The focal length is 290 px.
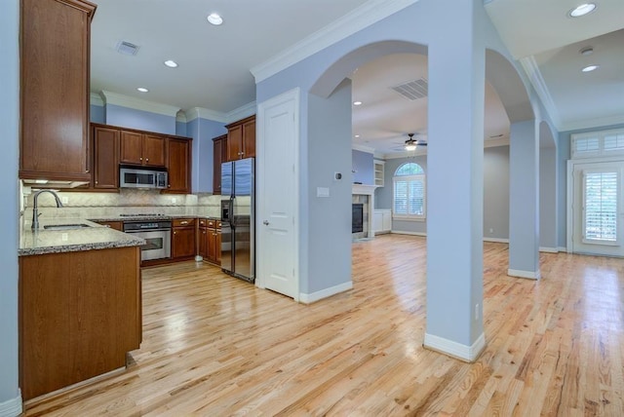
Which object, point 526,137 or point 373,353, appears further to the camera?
point 526,137

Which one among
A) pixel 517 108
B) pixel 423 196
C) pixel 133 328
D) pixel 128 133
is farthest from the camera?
pixel 423 196

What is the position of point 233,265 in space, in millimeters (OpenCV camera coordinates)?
(-1231, 895, 4586)

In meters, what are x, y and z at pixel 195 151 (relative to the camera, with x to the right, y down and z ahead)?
(-2.32, -1.14, 5.82)

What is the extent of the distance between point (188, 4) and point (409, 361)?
3.61 m

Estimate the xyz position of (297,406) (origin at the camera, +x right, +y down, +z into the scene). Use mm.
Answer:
(-81, 1142, 1683)

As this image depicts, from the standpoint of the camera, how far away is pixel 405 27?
252 cm

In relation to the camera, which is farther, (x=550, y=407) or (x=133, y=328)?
(x=133, y=328)

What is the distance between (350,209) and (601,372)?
2.67 metres

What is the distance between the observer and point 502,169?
852cm

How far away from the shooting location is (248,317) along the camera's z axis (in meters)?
3.00

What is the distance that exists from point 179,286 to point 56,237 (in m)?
2.04

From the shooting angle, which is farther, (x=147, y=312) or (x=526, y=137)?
(x=526, y=137)

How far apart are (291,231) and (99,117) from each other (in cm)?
431

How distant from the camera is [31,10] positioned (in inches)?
71.7

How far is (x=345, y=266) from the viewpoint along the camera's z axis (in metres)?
3.88

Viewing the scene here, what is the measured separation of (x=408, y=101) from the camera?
210 inches

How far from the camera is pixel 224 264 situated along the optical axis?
4.77 meters

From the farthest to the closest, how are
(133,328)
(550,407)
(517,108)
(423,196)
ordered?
(423,196), (517,108), (133,328), (550,407)

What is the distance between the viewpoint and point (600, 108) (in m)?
5.78

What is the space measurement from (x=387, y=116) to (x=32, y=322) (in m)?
6.17

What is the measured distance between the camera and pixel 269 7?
275cm

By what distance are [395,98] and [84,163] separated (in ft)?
15.4
